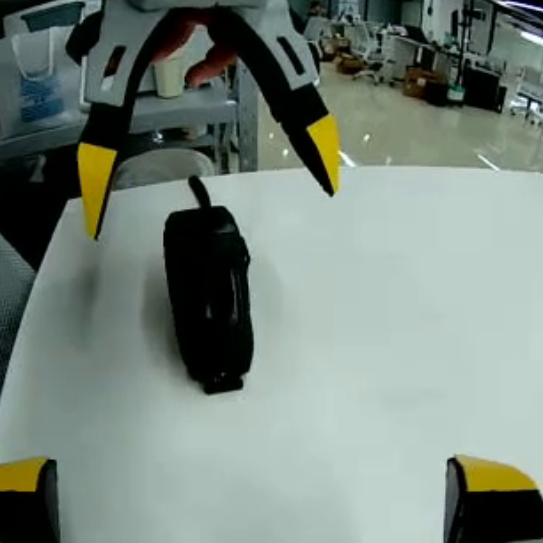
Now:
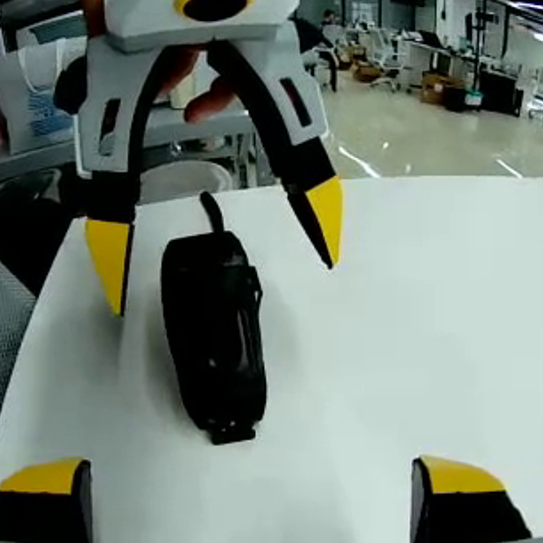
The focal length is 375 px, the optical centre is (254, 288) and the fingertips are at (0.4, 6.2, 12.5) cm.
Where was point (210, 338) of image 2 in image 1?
[206, 290]
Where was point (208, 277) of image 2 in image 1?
[204, 241]
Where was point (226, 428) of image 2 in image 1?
[217, 378]
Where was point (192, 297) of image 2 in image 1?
[190, 257]
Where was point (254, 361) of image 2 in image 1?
[243, 318]
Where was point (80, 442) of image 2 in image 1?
[83, 396]
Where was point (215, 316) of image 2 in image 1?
[211, 273]
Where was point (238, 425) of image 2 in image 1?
[228, 375]
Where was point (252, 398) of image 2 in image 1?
[242, 350]
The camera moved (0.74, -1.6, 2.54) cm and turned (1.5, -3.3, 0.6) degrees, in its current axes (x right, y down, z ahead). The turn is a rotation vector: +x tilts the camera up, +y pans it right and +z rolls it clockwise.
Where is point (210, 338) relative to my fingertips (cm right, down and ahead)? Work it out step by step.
Same point in image 1: (206, 290)
Lens distortion: small
Corrected for the turn = (206, 290) rotated by (-1.5, 3.3, -0.6) degrees = (228, 300)
Parallax in y = 300 - 338 = -38 px
Pixels from centre = 300 - 288 = 12 px
Depth = (focal length · move down - pixels from centre · move ahead) / parallax = (375 · (-1.6) - 12 · 2.54) / (-38) = (-600 - 30.48) / (-38) = -630.48 / (-38) = 16.6 cm
Right of the camera = (x - centre x) · depth / focal length = (210 - 254) · 16.6 / 375 = -1.9 cm
Down from the camera = (y - centre y) · depth / focal length = (338 - 288) · 16.6 / 375 = 2.2 cm
From the fingertips = (right, down, depth) - fingertips = (-1.9, 2.2, 16.6) - (0.4, 6.2, 12.5) = (-2.3, -4.0, 4.1) cm
Would the fingertips close on that exact spot? no
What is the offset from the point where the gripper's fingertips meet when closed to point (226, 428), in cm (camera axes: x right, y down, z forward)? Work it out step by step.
Same point in image 1: (217, 378)
Lens distortion: too large to triangulate
Estimated depth ≈ 18.4 cm
Right of the camera ≈ -1.5 cm
Down from the camera ≈ 7.2 cm
From the fingertips = (right, down, depth) - fingertips = (-1.5, 7.2, 18.4) - (0.4, 6.2, 12.5) = (-1.9, 1.0, 5.9) cm
Would the fingertips close on that exact spot? no
